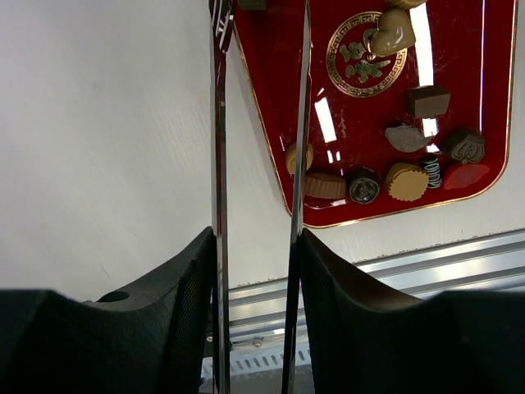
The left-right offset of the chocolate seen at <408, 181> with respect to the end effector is 11.4 cm right.
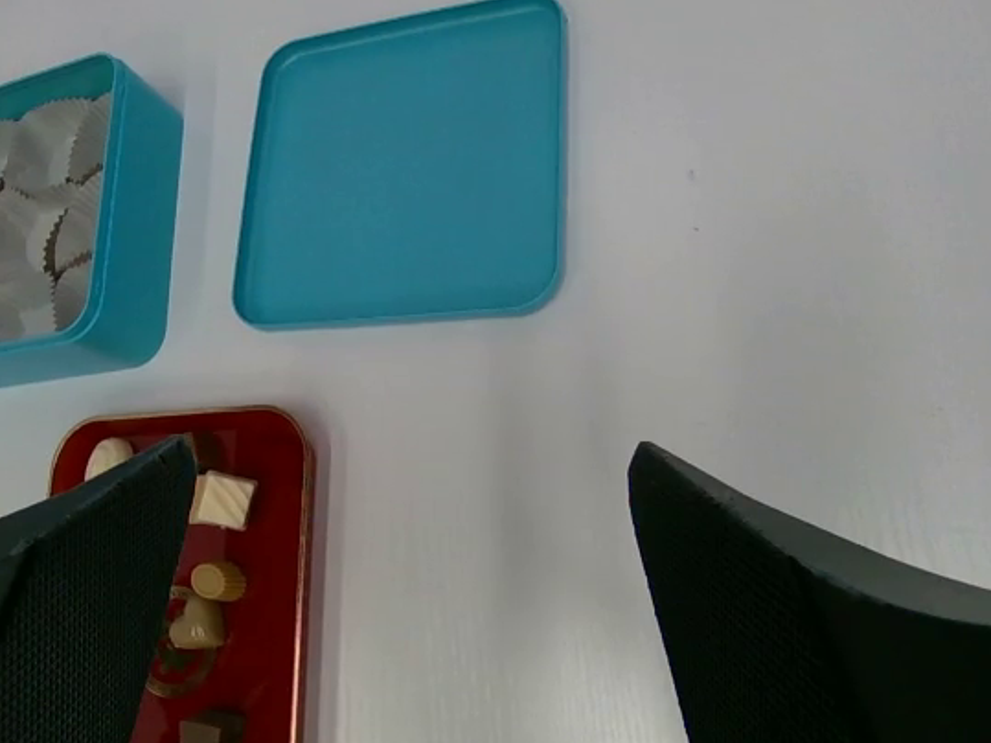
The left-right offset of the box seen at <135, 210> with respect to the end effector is 16.3 cm left.
